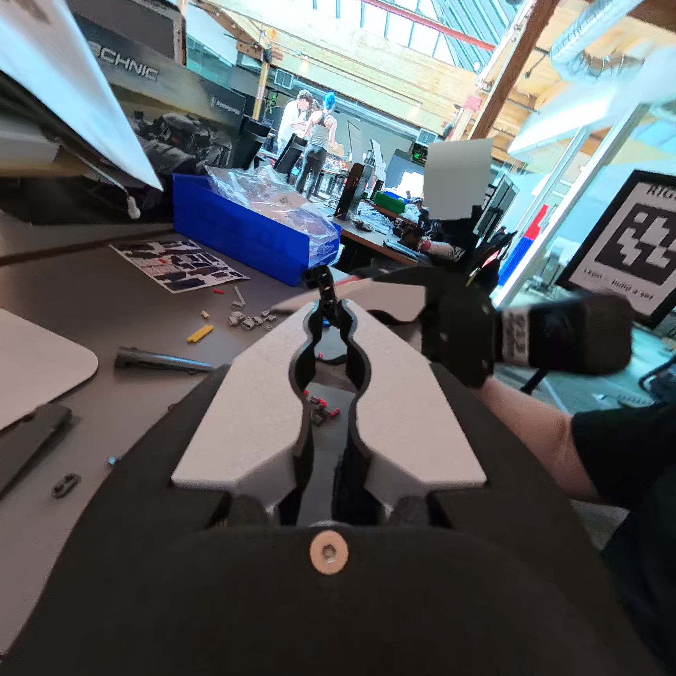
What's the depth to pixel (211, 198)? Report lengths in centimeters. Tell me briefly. I'd estimate 54.6 cm.
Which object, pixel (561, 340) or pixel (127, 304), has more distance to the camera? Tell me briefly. It would be pixel (127, 304).
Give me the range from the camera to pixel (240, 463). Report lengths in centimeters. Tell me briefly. Maybe 6.6 cm.
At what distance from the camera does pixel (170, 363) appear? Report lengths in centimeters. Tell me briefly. Depth: 30.2 cm.
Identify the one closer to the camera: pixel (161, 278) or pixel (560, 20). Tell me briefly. Pixel (161, 278) is the nearer one.
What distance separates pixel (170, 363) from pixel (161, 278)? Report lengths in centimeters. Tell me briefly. 20.1 cm or so.
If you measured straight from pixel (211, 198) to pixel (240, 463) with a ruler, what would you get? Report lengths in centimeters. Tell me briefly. About 59.0 cm apart.
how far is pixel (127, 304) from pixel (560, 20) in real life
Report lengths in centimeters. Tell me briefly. 541.2 cm or so.
